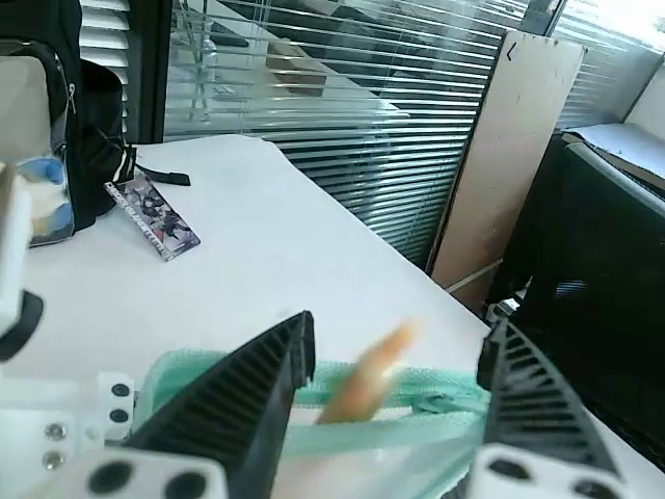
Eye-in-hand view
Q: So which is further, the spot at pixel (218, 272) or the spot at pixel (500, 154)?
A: The spot at pixel (500, 154) sits farther back.
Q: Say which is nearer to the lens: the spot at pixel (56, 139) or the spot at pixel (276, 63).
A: the spot at pixel (56, 139)
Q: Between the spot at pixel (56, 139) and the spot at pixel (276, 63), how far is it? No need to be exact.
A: It comes to 41 cm.
